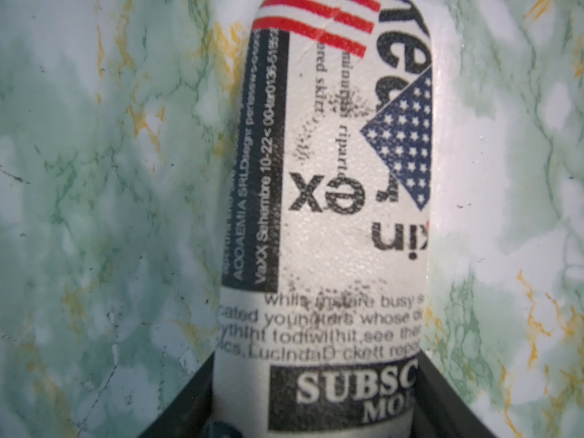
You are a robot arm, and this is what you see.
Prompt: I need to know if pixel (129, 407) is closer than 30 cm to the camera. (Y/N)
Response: Y

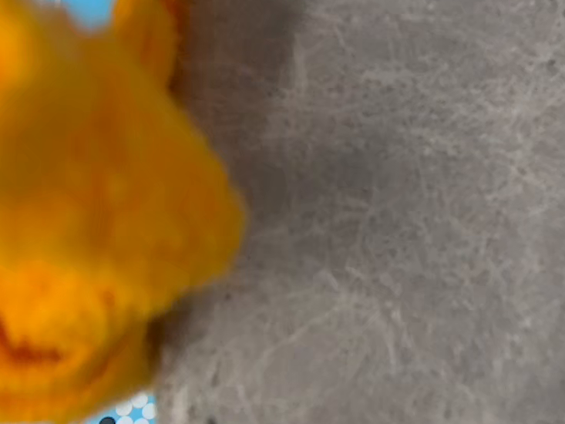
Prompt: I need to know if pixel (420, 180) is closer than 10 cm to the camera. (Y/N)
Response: Y

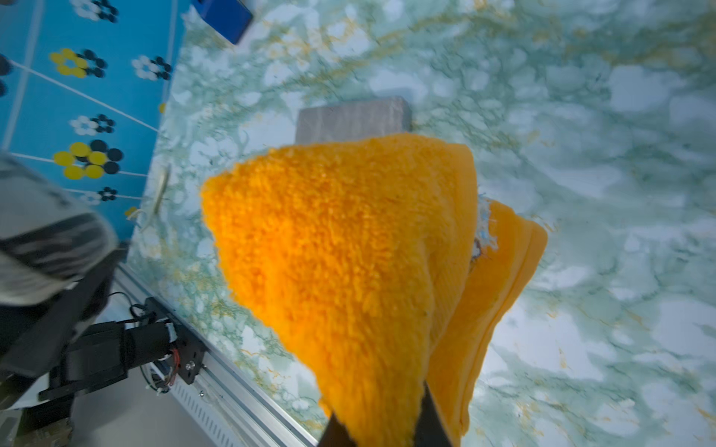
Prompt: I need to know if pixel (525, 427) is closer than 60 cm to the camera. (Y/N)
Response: Y

